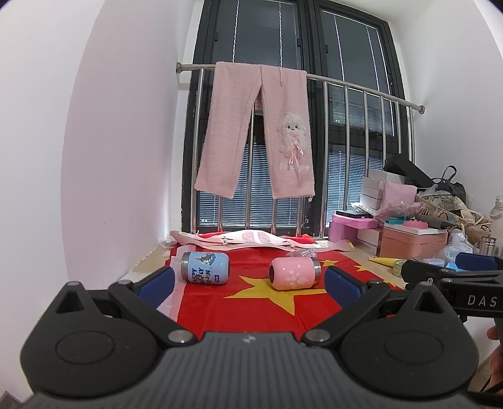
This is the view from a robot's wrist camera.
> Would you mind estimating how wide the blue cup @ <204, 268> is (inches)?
around 3.0 in
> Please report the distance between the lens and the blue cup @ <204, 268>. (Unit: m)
around 0.521 m
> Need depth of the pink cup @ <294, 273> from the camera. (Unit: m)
around 0.505 m
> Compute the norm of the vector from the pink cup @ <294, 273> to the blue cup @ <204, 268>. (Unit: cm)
around 20.3 cm
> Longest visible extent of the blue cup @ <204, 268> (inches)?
around 4.5 in
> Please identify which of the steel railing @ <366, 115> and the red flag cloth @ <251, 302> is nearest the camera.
the red flag cloth
